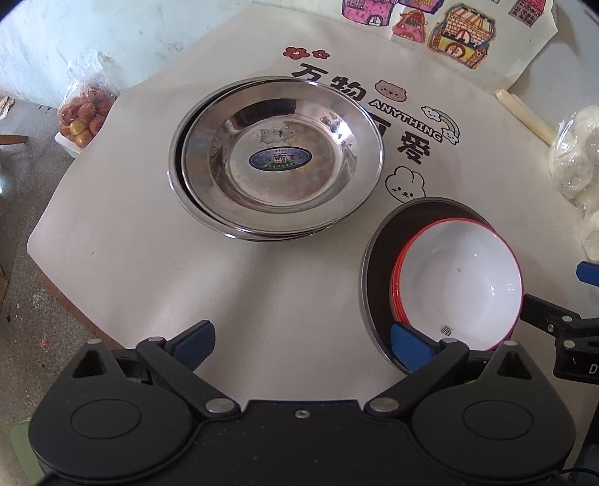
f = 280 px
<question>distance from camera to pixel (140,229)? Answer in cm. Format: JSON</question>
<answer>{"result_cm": 20.7}</answer>
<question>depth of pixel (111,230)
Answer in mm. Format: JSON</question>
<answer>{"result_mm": 204}</answer>
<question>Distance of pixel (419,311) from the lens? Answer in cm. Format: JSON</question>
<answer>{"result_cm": 16.7}</answer>
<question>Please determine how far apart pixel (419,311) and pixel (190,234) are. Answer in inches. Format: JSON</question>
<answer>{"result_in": 7.0}</answer>
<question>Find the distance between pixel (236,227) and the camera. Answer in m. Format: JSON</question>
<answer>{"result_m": 0.181}</answer>
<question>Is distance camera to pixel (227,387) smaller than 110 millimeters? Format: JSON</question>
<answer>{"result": false}</answer>
